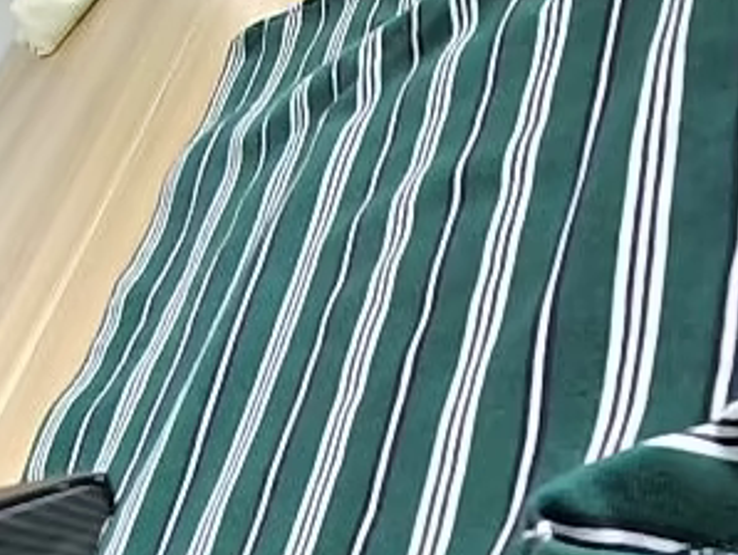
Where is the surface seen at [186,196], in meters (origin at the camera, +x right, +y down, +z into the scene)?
(-0.074, -0.031, 0.330)

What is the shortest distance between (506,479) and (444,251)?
0.240 ft

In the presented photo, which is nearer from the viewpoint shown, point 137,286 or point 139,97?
point 137,286

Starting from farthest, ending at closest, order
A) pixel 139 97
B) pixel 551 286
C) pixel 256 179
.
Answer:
pixel 139 97
pixel 256 179
pixel 551 286

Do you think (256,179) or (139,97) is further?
(139,97)

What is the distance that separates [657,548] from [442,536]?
5.1 cm

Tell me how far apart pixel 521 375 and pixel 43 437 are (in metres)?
0.214

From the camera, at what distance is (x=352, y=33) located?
12.21 inches

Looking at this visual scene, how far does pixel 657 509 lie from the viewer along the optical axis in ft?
0.327

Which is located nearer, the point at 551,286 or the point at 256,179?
the point at 551,286

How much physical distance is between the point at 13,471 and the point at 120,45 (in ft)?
1.064

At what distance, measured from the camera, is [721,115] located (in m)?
0.152

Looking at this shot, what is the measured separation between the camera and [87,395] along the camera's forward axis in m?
0.289

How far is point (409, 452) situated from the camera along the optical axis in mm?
160

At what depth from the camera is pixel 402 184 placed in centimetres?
22.7

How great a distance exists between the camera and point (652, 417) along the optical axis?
4.80 inches

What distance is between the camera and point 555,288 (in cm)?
15.7

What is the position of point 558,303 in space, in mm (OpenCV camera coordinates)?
(39, 5, 154)

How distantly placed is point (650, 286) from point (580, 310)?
0.049 feet

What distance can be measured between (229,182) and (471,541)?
0.210 m

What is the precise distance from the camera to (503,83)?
0.719 ft

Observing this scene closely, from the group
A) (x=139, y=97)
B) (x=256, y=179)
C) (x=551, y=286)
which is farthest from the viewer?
(x=139, y=97)

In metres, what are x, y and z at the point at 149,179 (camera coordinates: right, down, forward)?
(-0.098, -0.042, 0.369)
